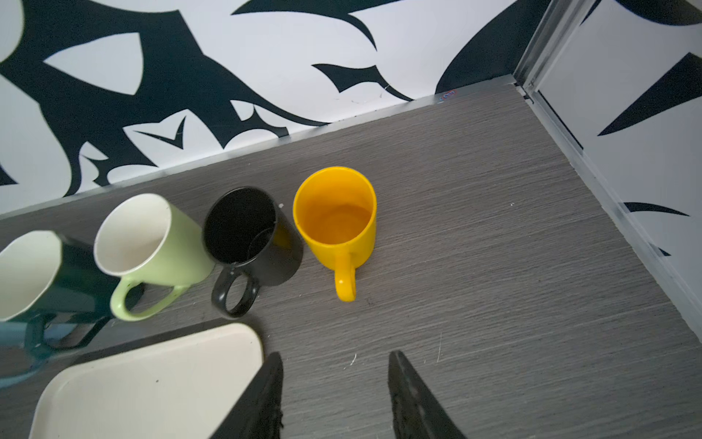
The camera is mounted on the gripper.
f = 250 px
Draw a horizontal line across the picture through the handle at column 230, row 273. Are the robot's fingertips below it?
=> Yep.
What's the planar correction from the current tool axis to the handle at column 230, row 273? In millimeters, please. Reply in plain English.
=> The sideways and vertical offset from the gripper's axis to the handle at column 230, row 273 is 100 millimeters left and 63 millimeters down.
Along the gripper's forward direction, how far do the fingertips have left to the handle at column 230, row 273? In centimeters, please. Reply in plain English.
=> The approach depth from the fingertips to the handle at column 230, row 273 is about 13.3 centimeters.
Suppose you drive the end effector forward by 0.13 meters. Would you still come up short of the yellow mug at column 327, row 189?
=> yep
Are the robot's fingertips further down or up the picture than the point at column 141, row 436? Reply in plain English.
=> In the picture, the robot's fingertips appear further up.
